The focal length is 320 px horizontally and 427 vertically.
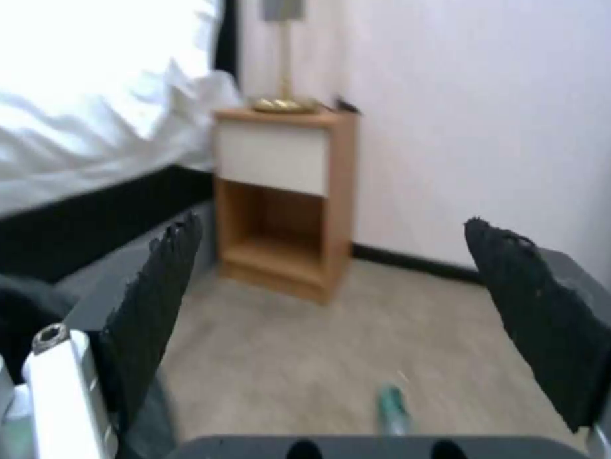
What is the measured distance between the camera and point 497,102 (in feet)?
3.319

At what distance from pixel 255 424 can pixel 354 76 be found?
91.8cm

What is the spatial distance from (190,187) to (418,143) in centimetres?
79.9

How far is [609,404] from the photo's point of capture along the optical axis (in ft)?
0.227

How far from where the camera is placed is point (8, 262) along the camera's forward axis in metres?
0.620

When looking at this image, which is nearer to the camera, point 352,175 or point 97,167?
point 97,167

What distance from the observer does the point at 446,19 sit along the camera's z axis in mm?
1020

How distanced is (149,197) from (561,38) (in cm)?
124.2

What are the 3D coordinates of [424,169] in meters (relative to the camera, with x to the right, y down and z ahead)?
(0.424, -0.161, 1.137)

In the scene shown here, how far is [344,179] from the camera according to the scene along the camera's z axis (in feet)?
3.560

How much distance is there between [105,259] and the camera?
2.646 ft

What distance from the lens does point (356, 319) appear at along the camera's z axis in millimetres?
982

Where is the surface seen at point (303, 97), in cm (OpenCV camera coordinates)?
(-0.7, -35.6, 115.8)

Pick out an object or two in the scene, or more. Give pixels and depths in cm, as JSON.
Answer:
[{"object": "green bottle", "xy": [393, 406], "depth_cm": 65.2}]

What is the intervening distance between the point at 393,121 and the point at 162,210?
0.805 m

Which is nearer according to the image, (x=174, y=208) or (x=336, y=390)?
(x=336, y=390)

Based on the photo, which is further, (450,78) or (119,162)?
(450,78)

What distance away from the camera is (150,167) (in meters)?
0.830
